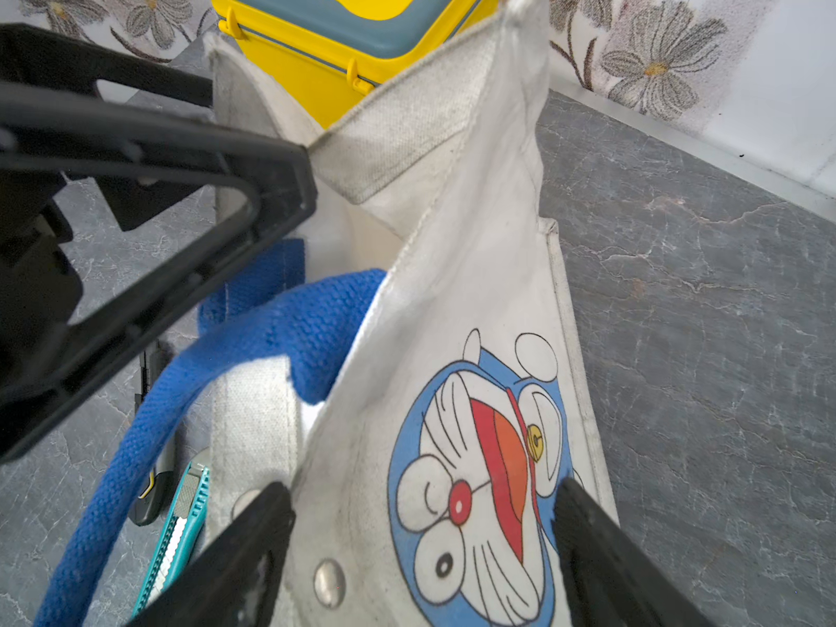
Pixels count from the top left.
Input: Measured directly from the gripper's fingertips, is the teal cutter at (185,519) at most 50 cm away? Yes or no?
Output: Yes.
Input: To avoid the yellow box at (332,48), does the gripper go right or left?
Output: right
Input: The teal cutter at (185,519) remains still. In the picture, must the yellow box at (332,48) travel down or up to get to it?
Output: down
